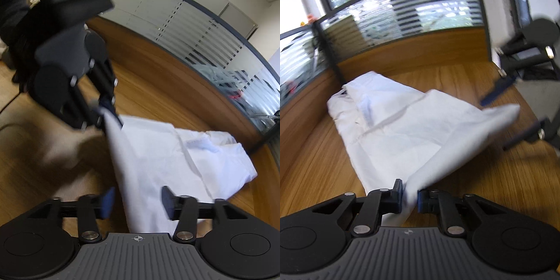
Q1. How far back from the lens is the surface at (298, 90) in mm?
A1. 389 mm

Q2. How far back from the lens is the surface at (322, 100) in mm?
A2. 487 mm

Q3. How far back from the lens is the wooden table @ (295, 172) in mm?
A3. 337 mm

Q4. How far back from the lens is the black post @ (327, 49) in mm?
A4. 499 mm

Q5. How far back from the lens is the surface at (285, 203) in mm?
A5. 265 mm

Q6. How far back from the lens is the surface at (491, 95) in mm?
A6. 172 mm

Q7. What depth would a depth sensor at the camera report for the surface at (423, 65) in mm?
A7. 550 mm

